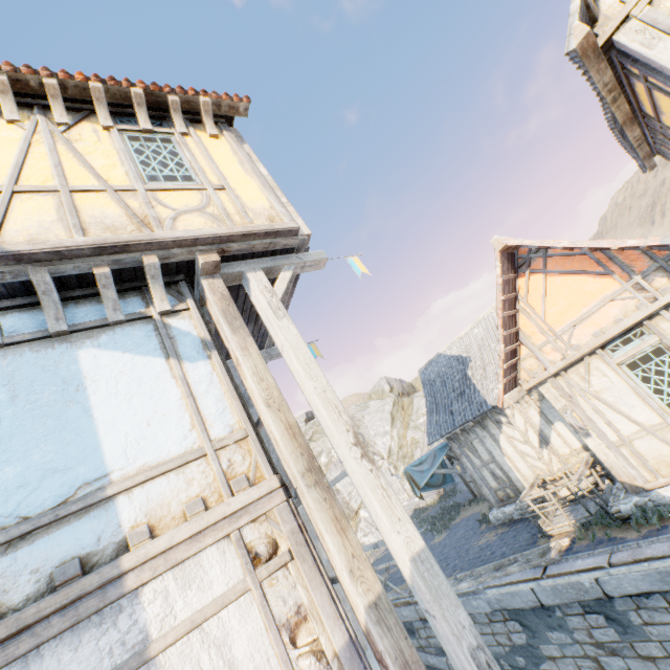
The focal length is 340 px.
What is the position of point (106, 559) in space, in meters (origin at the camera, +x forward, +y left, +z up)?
(2.62, 1.79, -1.76)

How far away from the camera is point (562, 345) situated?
25.5 feet

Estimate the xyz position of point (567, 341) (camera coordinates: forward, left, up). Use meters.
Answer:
(7.66, -5.32, -0.16)

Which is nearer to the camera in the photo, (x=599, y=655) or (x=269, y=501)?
(x=269, y=501)

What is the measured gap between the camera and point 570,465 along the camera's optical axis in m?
9.50

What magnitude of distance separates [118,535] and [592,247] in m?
8.41

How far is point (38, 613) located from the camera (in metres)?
2.31

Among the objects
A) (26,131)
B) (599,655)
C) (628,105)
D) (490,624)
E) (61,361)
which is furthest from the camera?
(490,624)

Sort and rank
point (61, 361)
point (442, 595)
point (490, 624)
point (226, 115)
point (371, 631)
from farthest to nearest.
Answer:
point (490, 624) → point (226, 115) → point (61, 361) → point (442, 595) → point (371, 631)

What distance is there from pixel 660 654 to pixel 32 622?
30.3ft

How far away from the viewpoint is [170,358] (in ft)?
12.2

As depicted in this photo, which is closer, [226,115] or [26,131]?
[26,131]

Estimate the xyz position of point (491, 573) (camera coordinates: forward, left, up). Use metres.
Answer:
(8.71, -4.07, -6.19)

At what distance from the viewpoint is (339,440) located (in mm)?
3670

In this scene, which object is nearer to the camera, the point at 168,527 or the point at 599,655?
the point at 168,527

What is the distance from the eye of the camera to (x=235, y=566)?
2.86 meters

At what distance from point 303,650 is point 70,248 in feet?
14.1

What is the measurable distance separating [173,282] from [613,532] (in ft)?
32.9

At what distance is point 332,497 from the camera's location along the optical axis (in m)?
3.27

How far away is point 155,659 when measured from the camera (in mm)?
2406

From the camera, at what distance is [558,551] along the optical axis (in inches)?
307

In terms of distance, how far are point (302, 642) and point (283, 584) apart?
0.42m

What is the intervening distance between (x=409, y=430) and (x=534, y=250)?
97.4 ft
